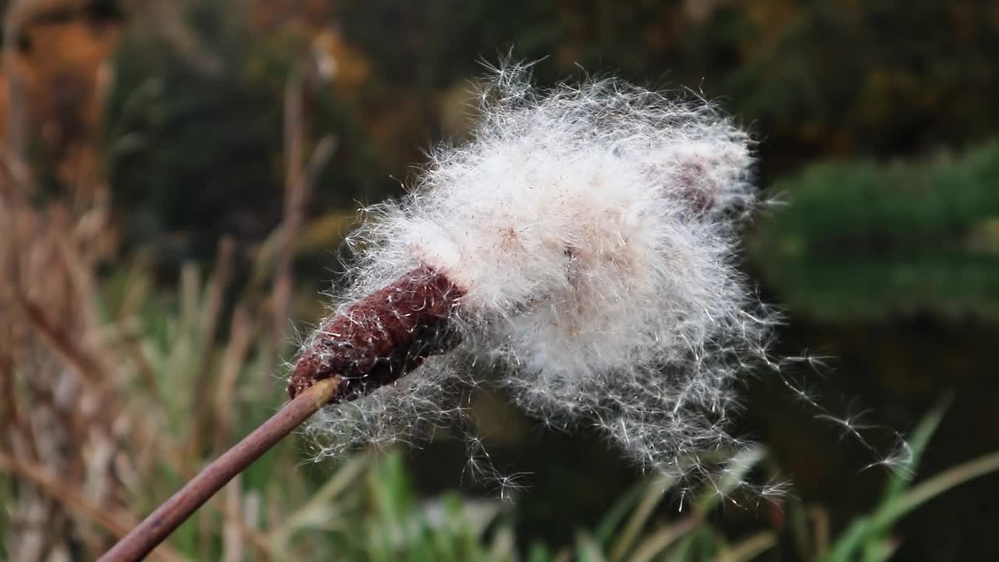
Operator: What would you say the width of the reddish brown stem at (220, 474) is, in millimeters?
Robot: About 6 millimeters
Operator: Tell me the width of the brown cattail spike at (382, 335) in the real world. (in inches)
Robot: About 1.0 inches
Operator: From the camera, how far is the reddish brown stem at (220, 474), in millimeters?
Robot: About 346 millimeters
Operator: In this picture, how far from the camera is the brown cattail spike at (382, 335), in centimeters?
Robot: About 39.0 centimeters
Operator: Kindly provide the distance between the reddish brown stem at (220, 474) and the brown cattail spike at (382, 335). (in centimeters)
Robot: About 6.8 centimeters
